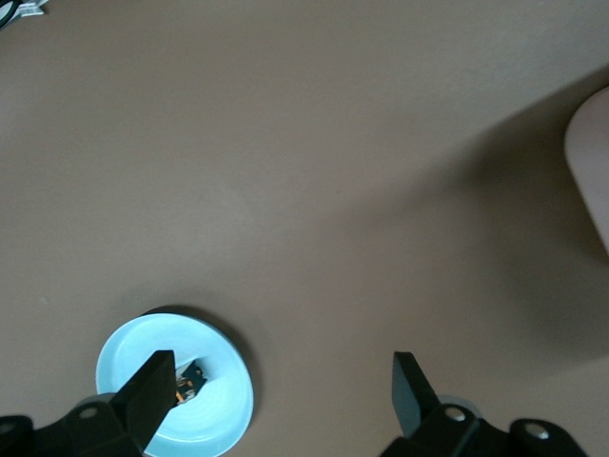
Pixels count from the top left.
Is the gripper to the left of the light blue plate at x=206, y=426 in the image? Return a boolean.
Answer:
False
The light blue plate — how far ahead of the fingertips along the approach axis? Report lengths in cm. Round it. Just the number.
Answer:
25
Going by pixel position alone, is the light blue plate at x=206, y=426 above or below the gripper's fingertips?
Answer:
Below
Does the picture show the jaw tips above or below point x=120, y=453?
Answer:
Above
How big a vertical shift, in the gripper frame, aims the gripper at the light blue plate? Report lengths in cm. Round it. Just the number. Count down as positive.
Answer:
19
